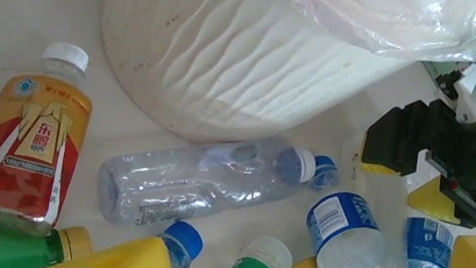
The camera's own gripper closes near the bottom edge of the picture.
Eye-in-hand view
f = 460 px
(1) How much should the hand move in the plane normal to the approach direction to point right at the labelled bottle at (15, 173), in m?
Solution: left: 0.169 m; down: 0.085 m
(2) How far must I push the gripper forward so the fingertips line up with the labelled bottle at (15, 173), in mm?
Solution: 146 mm
